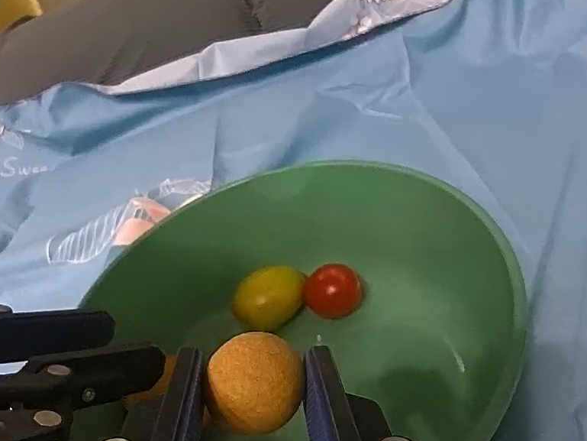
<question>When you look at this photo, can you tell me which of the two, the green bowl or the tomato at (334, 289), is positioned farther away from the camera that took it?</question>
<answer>The tomato.</answer>
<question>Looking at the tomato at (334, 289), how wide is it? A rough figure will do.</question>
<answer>32 mm.</answer>
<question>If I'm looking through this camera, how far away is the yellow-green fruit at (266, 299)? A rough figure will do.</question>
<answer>262 mm.</answer>
